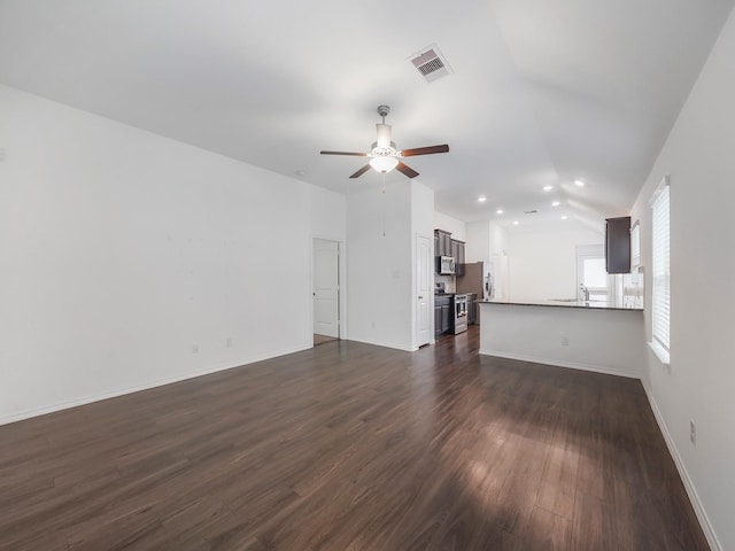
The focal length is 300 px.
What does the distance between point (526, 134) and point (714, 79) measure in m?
2.16

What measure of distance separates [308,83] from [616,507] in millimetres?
3750

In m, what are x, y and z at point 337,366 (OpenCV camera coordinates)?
(-0.45, 1.35, 4.51)

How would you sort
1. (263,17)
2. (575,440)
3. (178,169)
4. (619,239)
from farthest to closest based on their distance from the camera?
(619,239) > (178,169) > (575,440) > (263,17)

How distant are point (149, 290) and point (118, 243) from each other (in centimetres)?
62

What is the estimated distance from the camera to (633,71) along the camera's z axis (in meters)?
1.92

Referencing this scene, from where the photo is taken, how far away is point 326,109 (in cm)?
313

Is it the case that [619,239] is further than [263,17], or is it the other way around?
[619,239]

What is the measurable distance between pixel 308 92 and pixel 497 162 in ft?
9.73

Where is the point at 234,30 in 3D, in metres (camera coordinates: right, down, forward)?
(-0.93, -1.71, 2.13)

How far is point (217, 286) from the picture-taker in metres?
4.36

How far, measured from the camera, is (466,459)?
223cm

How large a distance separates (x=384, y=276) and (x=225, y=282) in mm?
2764

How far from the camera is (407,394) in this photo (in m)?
3.47

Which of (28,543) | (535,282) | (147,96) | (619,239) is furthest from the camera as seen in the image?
(535,282)

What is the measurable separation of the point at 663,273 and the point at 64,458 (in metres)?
5.19

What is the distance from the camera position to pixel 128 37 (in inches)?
87.7

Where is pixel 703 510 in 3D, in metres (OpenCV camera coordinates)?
(1.82, 1.27, 1.65)

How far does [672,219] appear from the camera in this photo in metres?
2.31

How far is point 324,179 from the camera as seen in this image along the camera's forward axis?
5.41 meters

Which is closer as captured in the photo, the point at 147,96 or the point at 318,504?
the point at 318,504

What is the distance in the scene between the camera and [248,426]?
2752mm

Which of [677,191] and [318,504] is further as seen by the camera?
[677,191]
